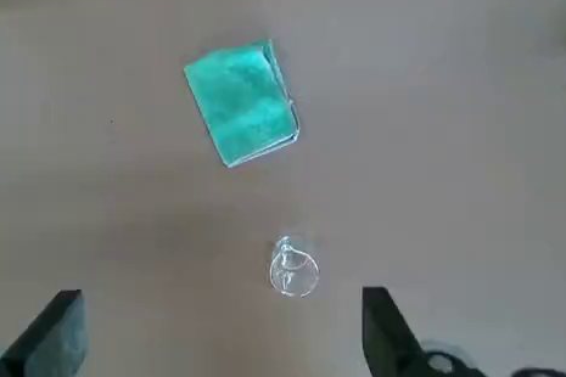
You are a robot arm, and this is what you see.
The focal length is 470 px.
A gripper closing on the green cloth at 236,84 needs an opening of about 11.6 cm.
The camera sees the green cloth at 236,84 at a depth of 61.9 cm.
